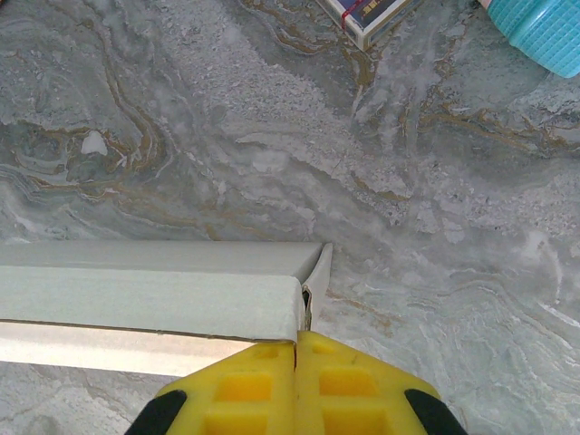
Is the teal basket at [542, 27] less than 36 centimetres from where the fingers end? yes
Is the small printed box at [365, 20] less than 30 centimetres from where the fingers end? yes
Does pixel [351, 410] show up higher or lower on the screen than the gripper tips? lower
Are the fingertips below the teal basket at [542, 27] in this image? yes
